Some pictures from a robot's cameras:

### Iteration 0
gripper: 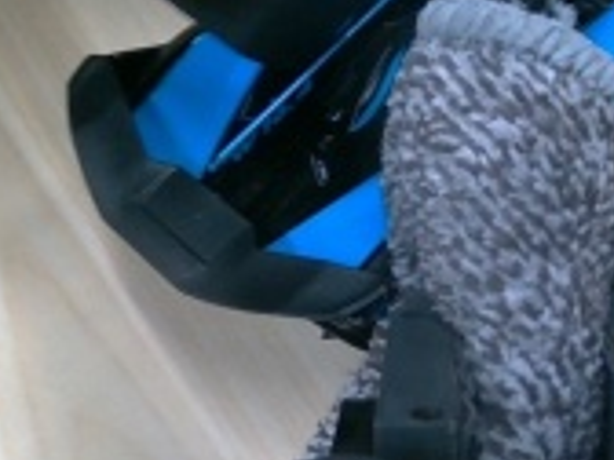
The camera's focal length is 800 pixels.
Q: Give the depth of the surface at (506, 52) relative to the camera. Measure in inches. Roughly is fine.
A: 3

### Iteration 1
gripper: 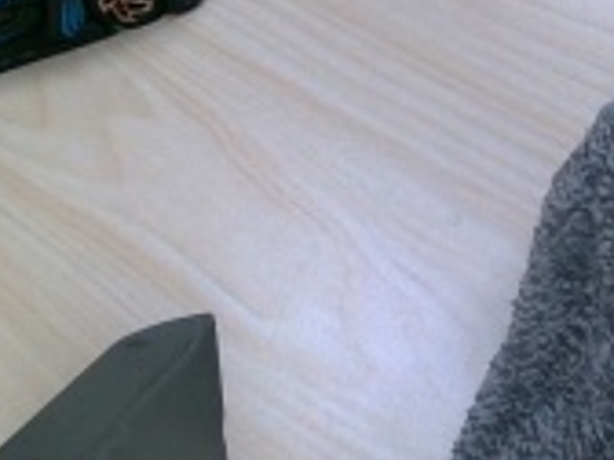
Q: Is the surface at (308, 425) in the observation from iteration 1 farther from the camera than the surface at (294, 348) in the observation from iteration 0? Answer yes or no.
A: yes
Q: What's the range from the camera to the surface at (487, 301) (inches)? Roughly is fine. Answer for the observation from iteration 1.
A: 7
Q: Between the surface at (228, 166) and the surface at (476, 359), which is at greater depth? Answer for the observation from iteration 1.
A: surface at (228, 166)
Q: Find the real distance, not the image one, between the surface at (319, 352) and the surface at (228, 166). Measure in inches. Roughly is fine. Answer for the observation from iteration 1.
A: 3
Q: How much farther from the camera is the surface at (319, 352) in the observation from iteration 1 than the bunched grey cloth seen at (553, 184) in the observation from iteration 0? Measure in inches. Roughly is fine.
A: 4
